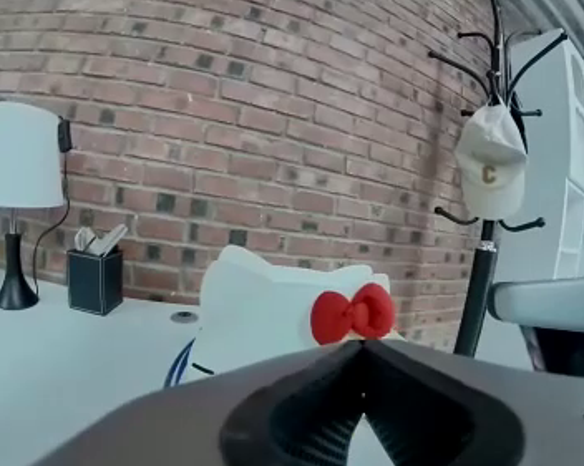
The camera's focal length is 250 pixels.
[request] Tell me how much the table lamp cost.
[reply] The photo can't show what the lamp cost, so I can't tell.
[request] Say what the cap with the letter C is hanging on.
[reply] The cap is hanging on the black coat rack.
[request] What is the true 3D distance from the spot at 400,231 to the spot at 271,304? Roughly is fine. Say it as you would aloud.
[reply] Six hundred ten millimetres.
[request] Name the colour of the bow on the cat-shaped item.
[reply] The bow is red.
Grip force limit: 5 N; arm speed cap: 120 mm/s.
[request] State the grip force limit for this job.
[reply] 5 N
